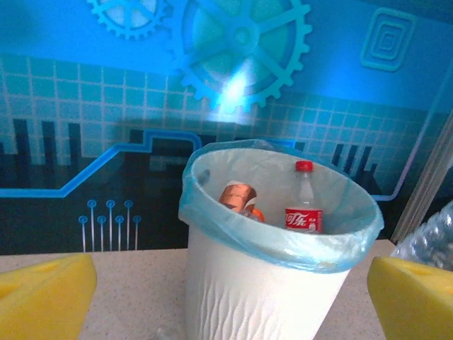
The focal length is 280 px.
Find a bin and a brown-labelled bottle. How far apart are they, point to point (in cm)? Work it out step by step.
Bin: at (255, 298), depth ≈ 32.1 cm
Brown-labelled bottle: at (237, 195), depth ≈ 42.9 cm
Difference across the image ≈ 11.3 cm
Depth difference = 42.9 − 32.1 = 10.8 cm
Distance = √(difference across the image² + depth difference²) = √(11.3² + 10.8²) = 15.6 cm
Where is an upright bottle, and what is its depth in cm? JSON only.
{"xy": [304, 208], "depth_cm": 46.5}
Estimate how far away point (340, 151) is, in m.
0.681
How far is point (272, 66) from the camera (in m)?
0.556
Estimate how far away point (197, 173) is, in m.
0.415
